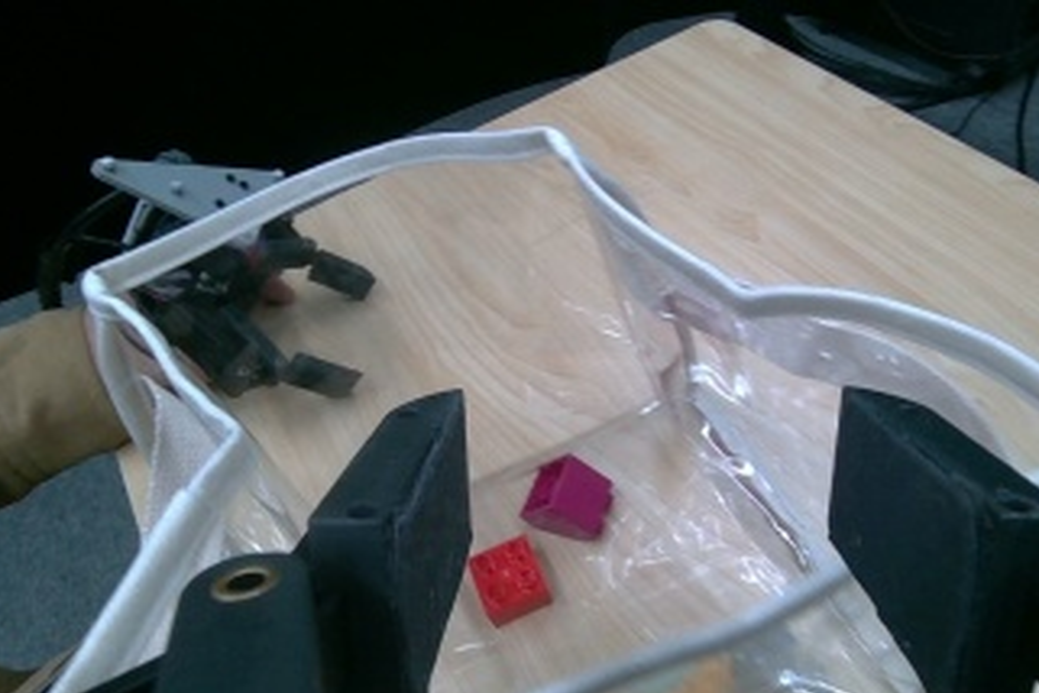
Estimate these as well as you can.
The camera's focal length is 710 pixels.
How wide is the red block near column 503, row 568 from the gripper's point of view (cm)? 2.9 centimeters
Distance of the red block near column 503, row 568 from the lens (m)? 0.336 meters
